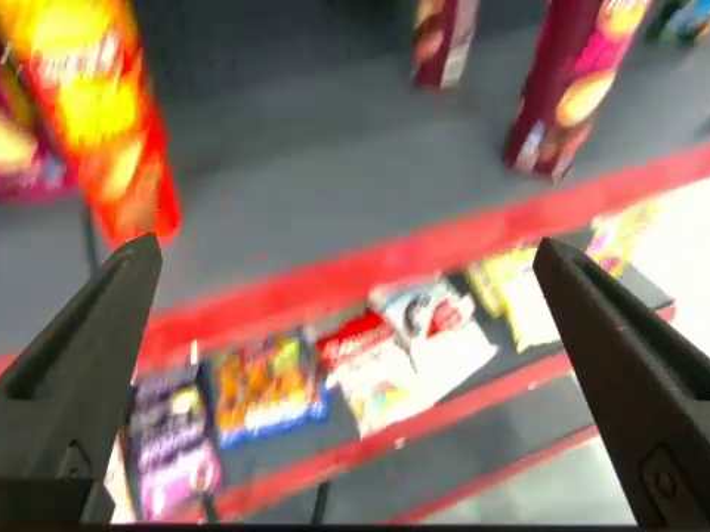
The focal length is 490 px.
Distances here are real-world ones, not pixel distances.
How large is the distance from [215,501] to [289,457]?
0.11m

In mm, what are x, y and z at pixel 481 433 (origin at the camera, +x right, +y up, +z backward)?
(303, -404, -1182)

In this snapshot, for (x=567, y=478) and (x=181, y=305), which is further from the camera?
(x=567, y=478)

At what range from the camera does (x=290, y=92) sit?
1.849ft

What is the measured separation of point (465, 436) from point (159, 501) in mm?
769

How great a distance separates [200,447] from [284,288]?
414 mm

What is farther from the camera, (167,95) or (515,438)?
(515,438)

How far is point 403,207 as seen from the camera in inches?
16.85

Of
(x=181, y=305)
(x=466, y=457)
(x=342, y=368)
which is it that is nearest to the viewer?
(x=181, y=305)

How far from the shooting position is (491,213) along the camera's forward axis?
0.43 m

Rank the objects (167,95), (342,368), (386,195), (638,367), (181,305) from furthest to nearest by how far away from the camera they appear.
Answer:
(342,368) → (167,95) → (386,195) → (181,305) → (638,367)

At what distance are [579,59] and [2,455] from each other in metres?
0.44

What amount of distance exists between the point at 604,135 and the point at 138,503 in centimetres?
70.7

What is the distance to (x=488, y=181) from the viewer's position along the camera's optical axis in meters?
0.46

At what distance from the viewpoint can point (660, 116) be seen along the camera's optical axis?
1.752 ft

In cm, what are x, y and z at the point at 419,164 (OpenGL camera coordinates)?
(6.2, 9.7, -47.3)

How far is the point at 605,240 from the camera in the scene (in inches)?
34.21

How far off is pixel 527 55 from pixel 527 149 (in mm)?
236

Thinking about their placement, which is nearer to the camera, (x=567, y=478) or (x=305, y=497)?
(x=305, y=497)

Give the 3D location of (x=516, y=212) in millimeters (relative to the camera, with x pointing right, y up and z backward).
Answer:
(141, 47, -436)

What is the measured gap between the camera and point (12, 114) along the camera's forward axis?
1.346ft

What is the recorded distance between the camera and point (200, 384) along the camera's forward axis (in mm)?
722

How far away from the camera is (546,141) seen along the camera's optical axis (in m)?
0.44
